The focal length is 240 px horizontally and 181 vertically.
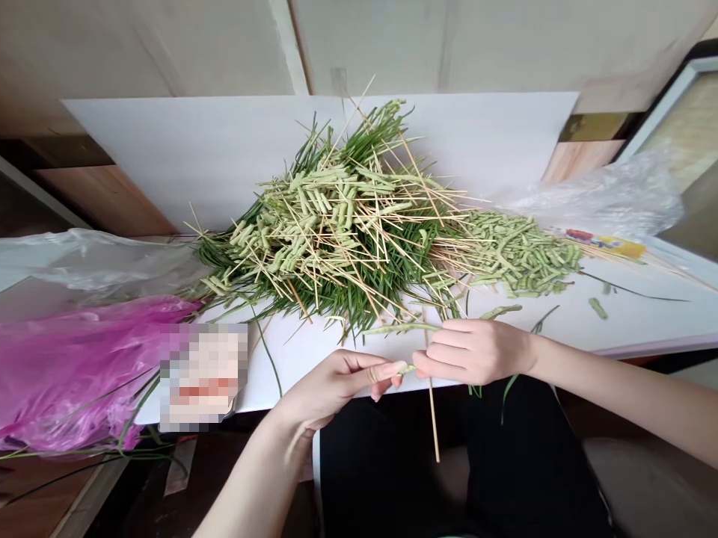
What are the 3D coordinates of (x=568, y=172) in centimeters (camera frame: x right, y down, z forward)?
(57.8, -35.4, 59.9)

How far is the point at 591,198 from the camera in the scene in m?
0.45

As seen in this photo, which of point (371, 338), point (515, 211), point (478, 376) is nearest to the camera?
point (478, 376)

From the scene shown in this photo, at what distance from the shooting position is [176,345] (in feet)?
1.43

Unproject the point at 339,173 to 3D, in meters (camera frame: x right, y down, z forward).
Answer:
(-0.030, -0.217, 0.420)

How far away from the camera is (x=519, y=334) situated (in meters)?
0.22

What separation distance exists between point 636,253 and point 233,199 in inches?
67.57

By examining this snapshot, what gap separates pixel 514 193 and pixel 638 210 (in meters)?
0.27

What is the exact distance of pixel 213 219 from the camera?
4.930 feet

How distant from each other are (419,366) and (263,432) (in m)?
0.15

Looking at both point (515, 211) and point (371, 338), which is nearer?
point (371, 338)

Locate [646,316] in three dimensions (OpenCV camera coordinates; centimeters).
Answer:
(46.2, 10.1, 32.8)

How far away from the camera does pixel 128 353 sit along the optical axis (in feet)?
1.23

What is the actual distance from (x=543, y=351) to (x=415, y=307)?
0.684ft

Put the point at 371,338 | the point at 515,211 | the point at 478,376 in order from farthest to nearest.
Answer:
1. the point at 515,211
2. the point at 371,338
3. the point at 478,376

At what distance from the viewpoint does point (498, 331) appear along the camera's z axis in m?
0.20

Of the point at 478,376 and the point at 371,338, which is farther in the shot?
the point at 371,338

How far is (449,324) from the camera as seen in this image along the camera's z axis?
0.22 m

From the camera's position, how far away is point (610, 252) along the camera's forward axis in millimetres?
469

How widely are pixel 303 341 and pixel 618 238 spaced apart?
76.8cm

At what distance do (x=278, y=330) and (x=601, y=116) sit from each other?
103.1cm

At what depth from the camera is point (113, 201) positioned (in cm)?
68.4
